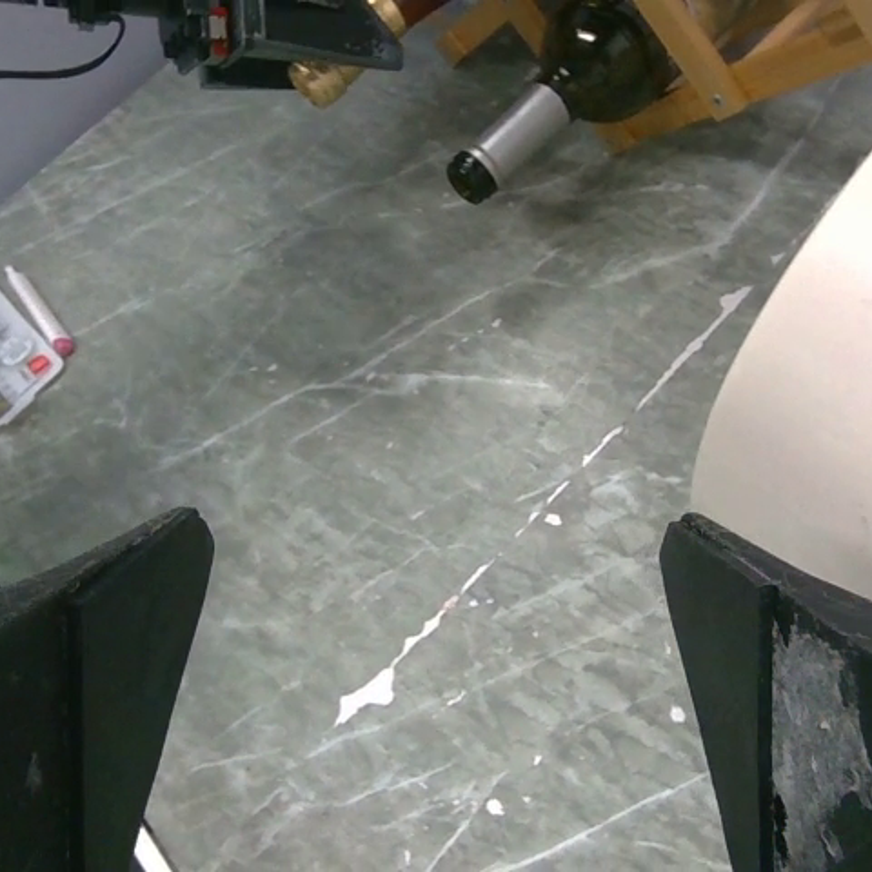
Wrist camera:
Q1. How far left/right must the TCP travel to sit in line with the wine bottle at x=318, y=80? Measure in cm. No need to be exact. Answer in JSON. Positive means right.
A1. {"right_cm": -7}

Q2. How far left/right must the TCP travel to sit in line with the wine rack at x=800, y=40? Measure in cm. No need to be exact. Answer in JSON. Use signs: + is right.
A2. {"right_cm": 15}

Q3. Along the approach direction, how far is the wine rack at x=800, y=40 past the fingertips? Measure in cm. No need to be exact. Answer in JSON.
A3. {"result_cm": 27}

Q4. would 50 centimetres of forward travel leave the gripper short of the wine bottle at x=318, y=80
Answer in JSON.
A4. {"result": false}

